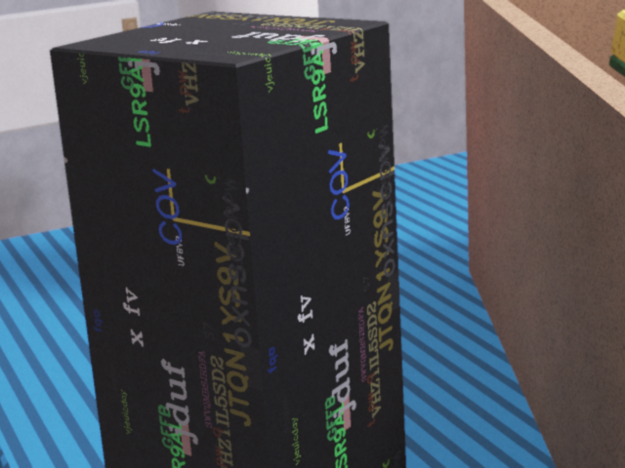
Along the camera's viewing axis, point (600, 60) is 66.3 centimeters out.
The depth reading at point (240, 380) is 34.3 centimeters.
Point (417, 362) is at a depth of 59.8 centimeters.
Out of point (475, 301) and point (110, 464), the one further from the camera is point (475, 301).
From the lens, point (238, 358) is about 34.1 centimeters away.
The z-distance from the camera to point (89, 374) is 60.7 centimeters.
